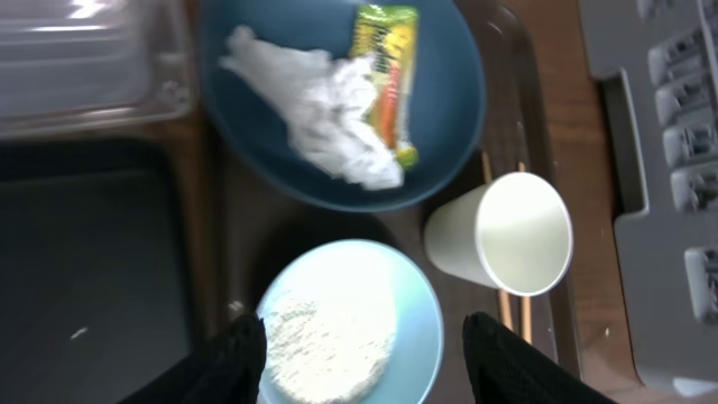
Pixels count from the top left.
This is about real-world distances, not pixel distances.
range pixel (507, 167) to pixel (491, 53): 11.4 centimeters.
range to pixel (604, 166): 38.3 centimeters.
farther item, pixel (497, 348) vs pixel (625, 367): Pixel (625, 367).
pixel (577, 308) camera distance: 34.1 centimeters.
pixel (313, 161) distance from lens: 24.8 centimeters.
